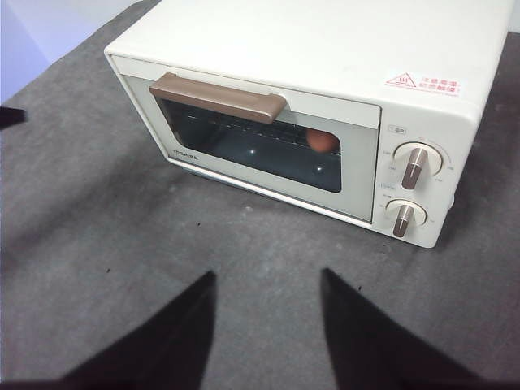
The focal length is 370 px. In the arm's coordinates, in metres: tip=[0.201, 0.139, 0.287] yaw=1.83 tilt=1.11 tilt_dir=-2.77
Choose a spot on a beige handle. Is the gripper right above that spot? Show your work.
Beige handle: at (257, 107)
Where the gripper would land: below the image
Offset right in the image ≈ -0.023 m
Offset up in the image ≈ 0.198 m
Image right, in the arm's axes = (cos(yaw), sin(yaw)) = (cos(1.83), sin(1.83)) = (-0.256, 0.967)
Image up, in the arm's axes = (-sin(yaw), cos(yaw)) = (-0.967, -0.256)
Move = offset right × image right + offset up × image up = -0.023 × (-0.256, 0.967) + 0.198 × (-0.967, -0.256) = (-0.186, -0.073) m
Goal = tip + move = (0.201, 0.139) + (-0.186, -0.073) = (0.015, 0.066) m
Distance to move = √((-0.186)² + (-0.073)²) = 0.200 m
Lined up (within 0.02 m)? 0.200 ≥ 0.02, so no
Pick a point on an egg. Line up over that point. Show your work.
Egg: at (322, 141)
Where the gripper would land: below the image
Offset right in the image ≈ 0.027 m
Offset up in the image ≈ 0.217 m
Image right, in the arm's axes = (cos(yaw), sin(yaw)) = (cos(1.83), sin(1.83)) = (-0.256, 0.967)
Image up, in the arm's axes = (-sin(yaw), cos(yaw)) = (-0.967, -0.256)
Move = offset right × image right + offset up × image up = 0.027 × (-0.256, 0.967) + 0.217 × (-0.967, -0.256) = (-0.217, -0.029) m
Goal = tip + move = (0.201, 0.139) + (-0.217, -0.029) = (-0.016, 0.110) m
Distance to move = √((-0.217)² + (-0.029)²) = 0.219 m
Lined up before moving (within 0.02 m)? 0.219 ≥ 0.02, so no
